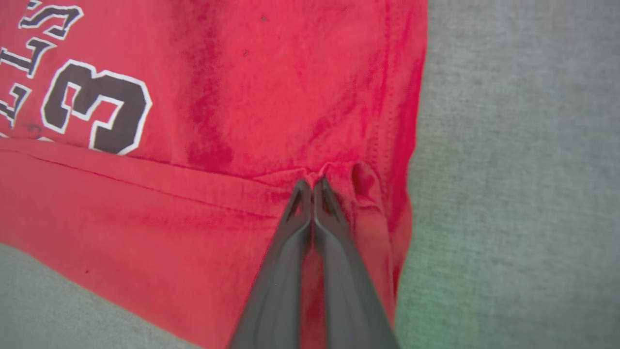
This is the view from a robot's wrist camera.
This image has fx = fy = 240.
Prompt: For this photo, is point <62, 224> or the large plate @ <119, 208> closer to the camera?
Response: not in the image

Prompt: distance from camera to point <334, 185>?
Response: approx. 9.3 cm

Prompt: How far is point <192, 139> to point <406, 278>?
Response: approx. 11.0 cm

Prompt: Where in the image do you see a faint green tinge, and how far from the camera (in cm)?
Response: <436, 329>, 9.1 cm

